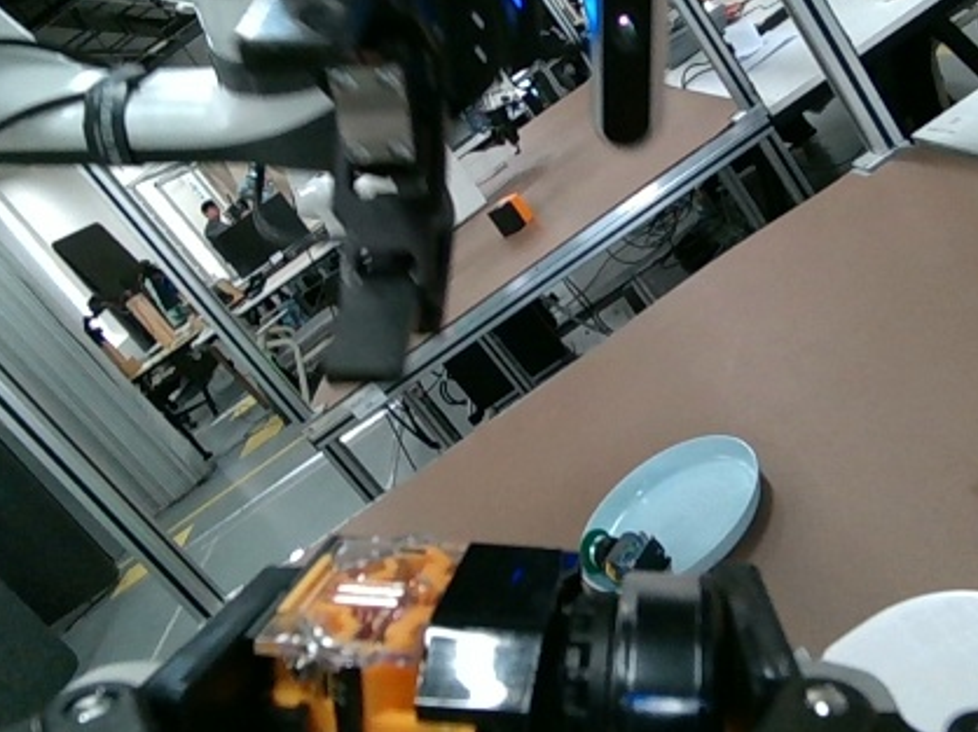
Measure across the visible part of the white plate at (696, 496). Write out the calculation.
Actual span: about 10.9 cm
Edges: (660, 542), (708, 435)
Apparent span = sqrt((708 - 660)^2 + (542 - 435)^2) = 117 px
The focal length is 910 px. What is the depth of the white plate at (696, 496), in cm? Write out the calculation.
Distance from the camera = focal length * actual span / apparent span = 910 * 10.9 / 117 = 84.8 cm
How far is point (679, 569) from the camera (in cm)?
72.6
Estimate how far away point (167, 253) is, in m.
1.692
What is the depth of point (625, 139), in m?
0.291
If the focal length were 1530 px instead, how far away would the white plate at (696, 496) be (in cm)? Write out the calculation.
Distance from the camera = focal length * actual span / apparent span = 1530 * 10.9 / 117 = 142.5 cm
